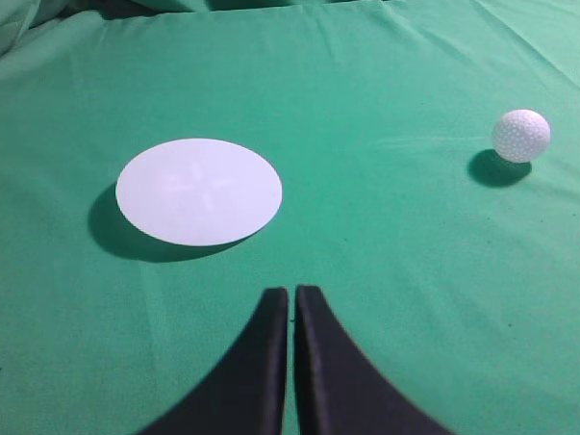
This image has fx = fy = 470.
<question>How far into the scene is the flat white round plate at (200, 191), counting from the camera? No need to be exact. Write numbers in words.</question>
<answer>three hundred forty-nine millimetres</answer>
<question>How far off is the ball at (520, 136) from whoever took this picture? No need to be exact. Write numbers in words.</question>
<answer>three hundred fifty-two millimetres</answer>
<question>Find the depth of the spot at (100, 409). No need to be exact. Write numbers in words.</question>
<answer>two hundred thirty-six millimetres</answer>
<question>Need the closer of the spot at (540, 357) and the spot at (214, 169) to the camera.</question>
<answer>the spot at (540, 357)</answer>
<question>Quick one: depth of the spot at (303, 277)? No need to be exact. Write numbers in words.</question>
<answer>two hundred ninety-five millimetres</answer>
